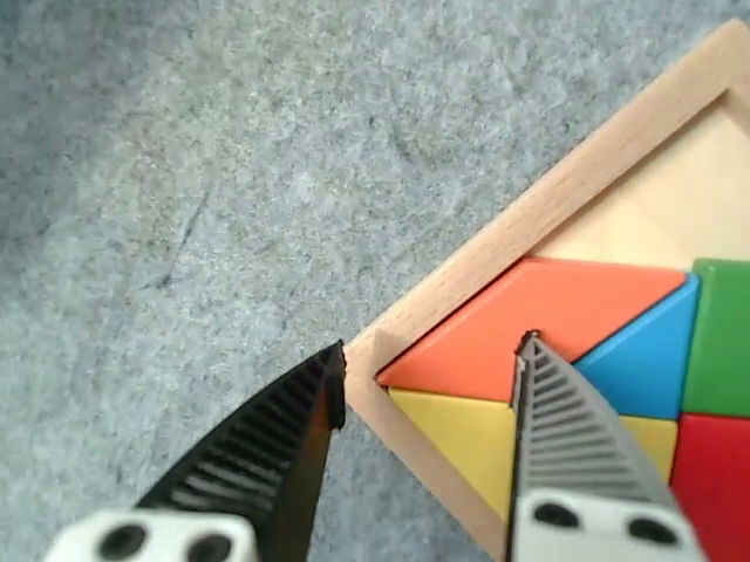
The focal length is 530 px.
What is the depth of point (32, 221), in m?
0.15
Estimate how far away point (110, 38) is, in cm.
13.6
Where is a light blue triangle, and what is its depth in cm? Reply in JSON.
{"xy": [636, 368], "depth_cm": 12.2}
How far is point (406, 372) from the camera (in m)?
0.13
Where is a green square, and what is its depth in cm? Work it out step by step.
Pixel: (717, 383)
Endpoints: (715, 414), (728, 261)
Apparent span = √((728 - 715)² + (414 - 261)²) = 154 px
Physical span ≈ 3.5 cm
Distance = focal length × physical span / apparent span = 530 × 3.5 / 154 = 12.0 cm
